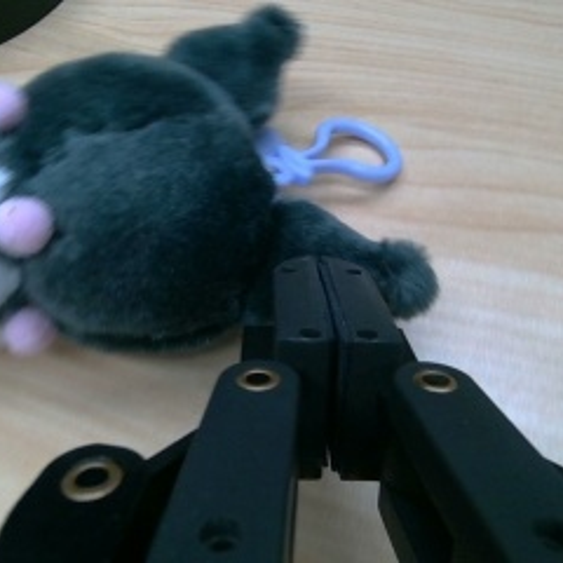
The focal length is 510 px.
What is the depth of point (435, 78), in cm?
17.9
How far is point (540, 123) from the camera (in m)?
0.17
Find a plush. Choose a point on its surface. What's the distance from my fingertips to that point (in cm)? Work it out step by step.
Where the fingertips would meet: pixel (313, 311), depth ≈ 11.2 cm
Plush: pixel (127, 228), depth ≈ 9.7 cm
Ahead = object depth − fingertip depth = 9.7 − 11.2 = -1.5 cm
Right of the fingertips ≈ -3.7 cm
Down from the fingertips ≈ -1.7 cm
Distance = √(ahead² + right² + down²) = √((-1.5)² + (-3.7)² + (-1.7)²) = 4.3 cm
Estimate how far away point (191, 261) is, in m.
0.10
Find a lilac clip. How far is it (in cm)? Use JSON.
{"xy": [294, 165], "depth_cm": 15.1}
